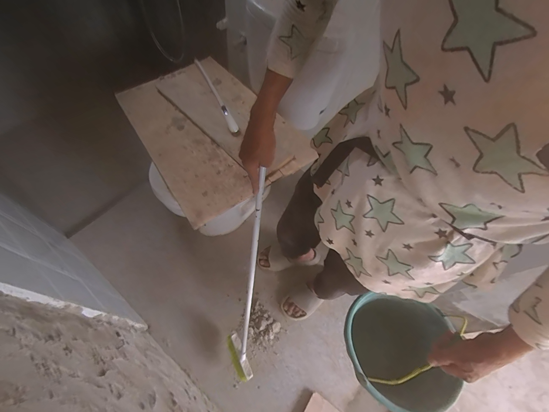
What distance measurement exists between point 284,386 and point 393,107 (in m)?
1.016

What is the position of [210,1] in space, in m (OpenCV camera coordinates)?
(-0.306, -0.975, 1.237)

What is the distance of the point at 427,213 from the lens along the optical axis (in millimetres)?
331

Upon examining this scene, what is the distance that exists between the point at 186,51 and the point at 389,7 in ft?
4.631

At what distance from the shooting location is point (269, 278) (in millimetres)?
1116

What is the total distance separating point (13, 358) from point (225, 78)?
1.074 metres

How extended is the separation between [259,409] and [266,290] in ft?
1.312

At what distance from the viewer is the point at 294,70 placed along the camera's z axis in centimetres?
43.9

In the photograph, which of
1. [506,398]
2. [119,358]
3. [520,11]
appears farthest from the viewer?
[506,398]

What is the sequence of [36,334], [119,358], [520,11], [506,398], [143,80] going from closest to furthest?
1. [520,11]
2. [36,334]
3. [119,358]
4. [506,398]
5. [143,80]

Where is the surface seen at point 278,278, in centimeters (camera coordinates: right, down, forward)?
(1.8, 31.1, 111.9)

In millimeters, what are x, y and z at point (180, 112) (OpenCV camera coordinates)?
(-347, -346, 961)

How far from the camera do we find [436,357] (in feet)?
1.643

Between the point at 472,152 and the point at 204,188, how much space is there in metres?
0.673

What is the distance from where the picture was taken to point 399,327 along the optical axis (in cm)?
95.7

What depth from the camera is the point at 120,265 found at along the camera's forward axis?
41.92 inches

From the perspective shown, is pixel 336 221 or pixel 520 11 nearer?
pixel 520 11

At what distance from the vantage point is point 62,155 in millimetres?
1182

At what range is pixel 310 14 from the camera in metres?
0.391

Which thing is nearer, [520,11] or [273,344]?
[520,11]

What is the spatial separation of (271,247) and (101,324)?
26.01 inches

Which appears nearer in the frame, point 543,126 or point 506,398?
point 543,126

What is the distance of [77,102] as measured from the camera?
1267mm
